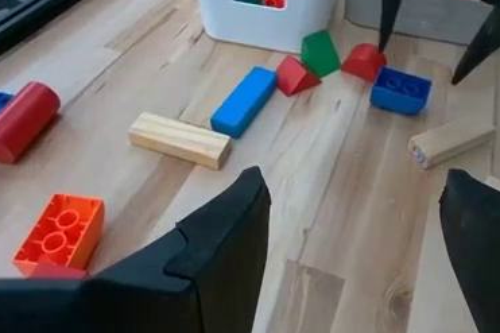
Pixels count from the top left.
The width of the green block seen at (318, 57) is 3.5 cm.
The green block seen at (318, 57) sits 41.8 cm from the camera.
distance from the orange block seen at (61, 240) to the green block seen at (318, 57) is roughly 25.8 cm
